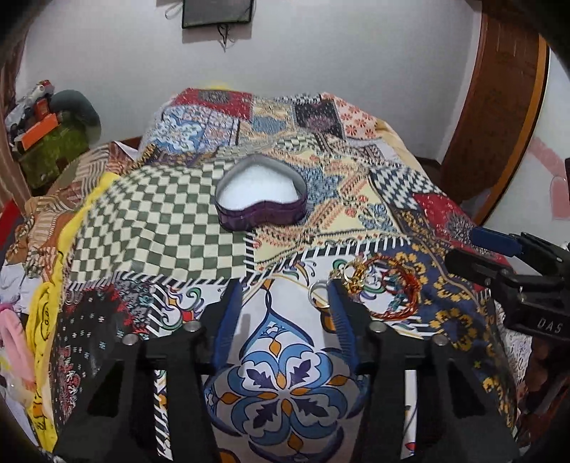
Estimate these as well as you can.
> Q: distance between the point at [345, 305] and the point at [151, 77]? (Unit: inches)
Estimated: 61.3 inches.
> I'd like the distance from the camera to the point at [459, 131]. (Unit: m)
Looks like 1.398 metres.
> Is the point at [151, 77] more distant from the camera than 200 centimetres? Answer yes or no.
no
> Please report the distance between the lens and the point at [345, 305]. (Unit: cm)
The camera is 9.2 centimetres from the point at [345, 305].
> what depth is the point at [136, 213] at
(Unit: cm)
Somewhere near 21.5 centimetres.
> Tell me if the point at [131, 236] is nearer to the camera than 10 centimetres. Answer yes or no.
no
